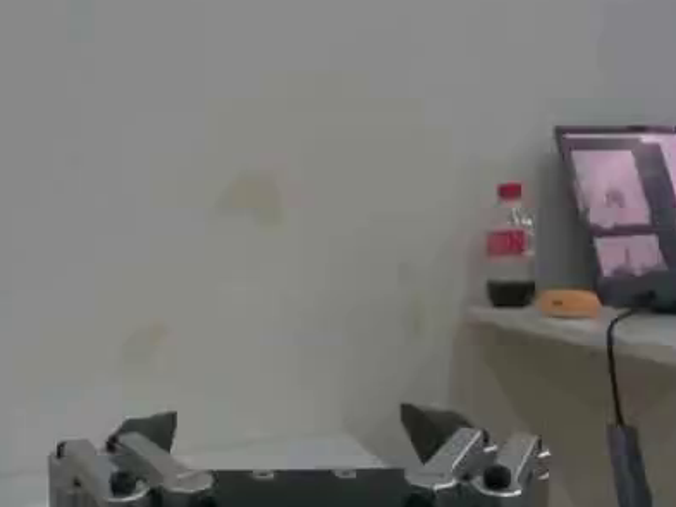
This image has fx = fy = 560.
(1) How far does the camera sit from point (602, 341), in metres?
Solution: around 0.593 metres
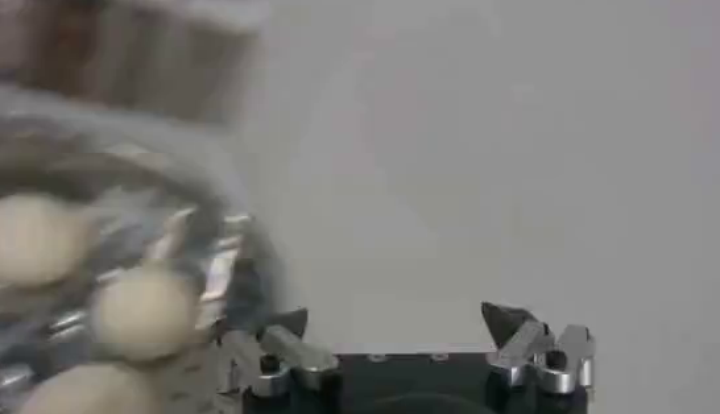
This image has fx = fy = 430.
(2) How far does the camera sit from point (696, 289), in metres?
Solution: around 0.301 metres
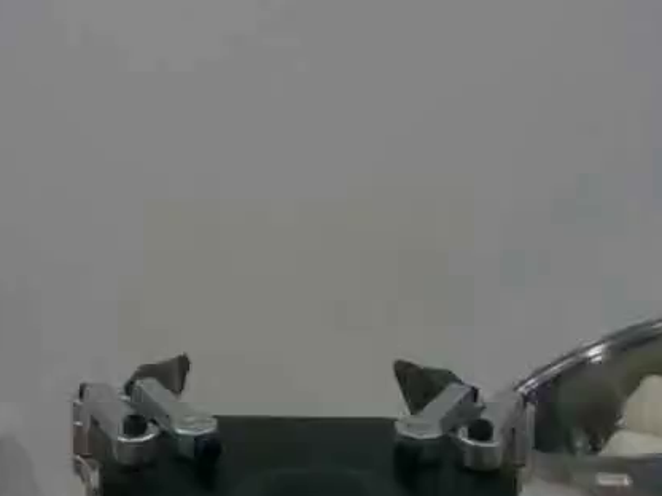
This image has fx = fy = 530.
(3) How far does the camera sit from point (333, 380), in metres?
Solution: around 0.683 metres
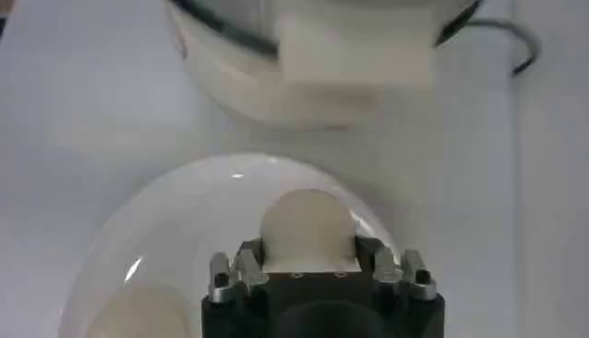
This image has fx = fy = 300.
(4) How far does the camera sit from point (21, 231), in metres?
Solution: around 0.279 metres
